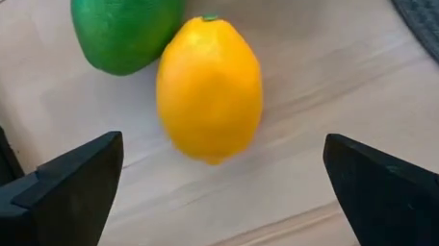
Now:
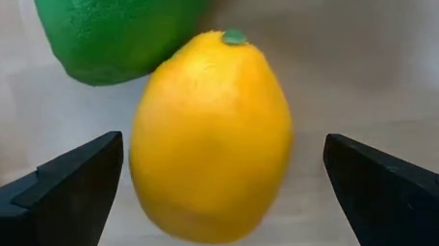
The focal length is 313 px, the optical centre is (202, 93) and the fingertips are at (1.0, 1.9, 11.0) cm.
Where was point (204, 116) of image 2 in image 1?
[204, 64]
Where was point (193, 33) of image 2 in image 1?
[182, 22]
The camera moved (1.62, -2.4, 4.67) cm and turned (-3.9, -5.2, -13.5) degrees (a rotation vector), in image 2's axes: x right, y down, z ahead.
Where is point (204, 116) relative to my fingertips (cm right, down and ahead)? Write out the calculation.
Match in image 1: (204, 64)
Lens distortion: small
With the camera's turn undone = (204, 64) rotated by (3.9, 5.2, 13.5) degrees = (242, 47)
Disparity in y = 47 - 116 = -69 px
Pixels from centre = 47 - 93 = -46 px
Depth = (focal length * move down - pixels from centre * move ahead) / disparity = (313 * (-2.4) - (-46) * 4.67) / (-69) = (-751.2 - (-214.82)) / (-69) = -536.38 / (-69) = 7.8 cm
Right of the camera = (x - centre x) * depth / focal length = (204 - 202) * 7.8 / 313 = 0.0 cm
Down from the camera = (y - centre y) * depth / focal length = (116 - 93) * 7.8 / 313 = 0.6 cm
From the fingertips = (right, down, depth) - fingertips = (0.0, 0.6, 7.8) - (1.0, 1.9, 11.0) = (-1.0, -1.3, -3.2) cm
Would closing now pinch that exact spot? no
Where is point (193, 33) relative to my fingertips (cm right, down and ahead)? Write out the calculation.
Match in image 1: (182, 22)
Lens distortion: small
With the camera's turn undone = (182, 22) rotated by (3.9, 5.2, 13.5) degrees = (230, 0)
Disparity in x = 230 - 193 = 37 px
Pixels from centre = 230 - 202 = 28 px
Depth = (focal length * move right - pixels from centre * move ahead) / disparity = (313 * 1.62 - 28 * 4.67) / 37 = (507.06 - 130.76) / 37 = 376.3 / 37 = 10.2 cm
Right of the camera = (x - centre x) * depth / focal length = (193 - 202) * 10.2 / 313 = -0.3 cm
Down from the camera = (y - centre y) * depth / focal length = (33 - 93) * 10.2 / 313 = -2.0 cm
From the fingertips = (right, down, depth) - fingertips = (-0.3, -2.0, 10.2) - (1.0, 1.9, 11.0) = (-1.3, -3.9, -0.8) cm
Would closing now pinch that exact spot? no
